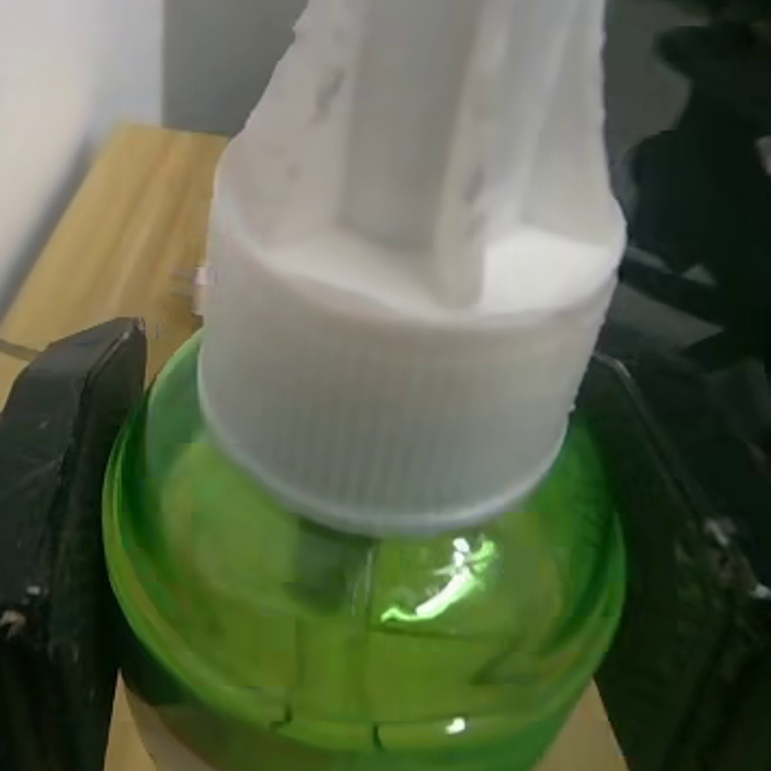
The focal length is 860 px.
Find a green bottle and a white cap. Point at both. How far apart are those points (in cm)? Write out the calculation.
Green bottle: at (363, 541), depth ~ 5.9 cm
White cap: at (418, 237), depth ~ 5.4 cm
Difference across the image ~ 2.1 cm
Depth difference = 5.9 - 5.4 = 0.5 cm
Straight-line distance = sqrt(difference across the image**2 + depth difference**2) = sqrt(2.1**2 + 0.5**2) = 2.2 cm
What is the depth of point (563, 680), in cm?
6.3
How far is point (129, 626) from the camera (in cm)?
6.5
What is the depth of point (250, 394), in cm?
5.9
